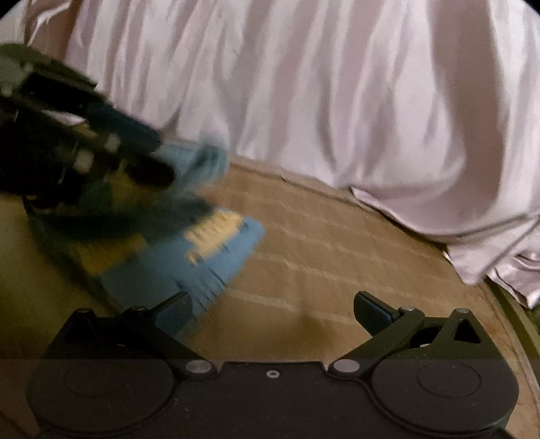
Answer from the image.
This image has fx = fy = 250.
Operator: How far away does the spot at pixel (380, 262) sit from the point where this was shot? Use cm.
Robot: 34.3 centimeters
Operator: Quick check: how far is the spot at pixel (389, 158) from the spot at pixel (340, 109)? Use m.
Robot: 0.137 meters
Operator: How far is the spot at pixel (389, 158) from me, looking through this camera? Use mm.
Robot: 443 millimeters
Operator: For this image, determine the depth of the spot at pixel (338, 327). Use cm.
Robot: 21.9 centimeters
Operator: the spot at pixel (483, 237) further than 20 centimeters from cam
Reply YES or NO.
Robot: YES
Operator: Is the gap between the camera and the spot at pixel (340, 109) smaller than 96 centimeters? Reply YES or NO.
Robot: YES
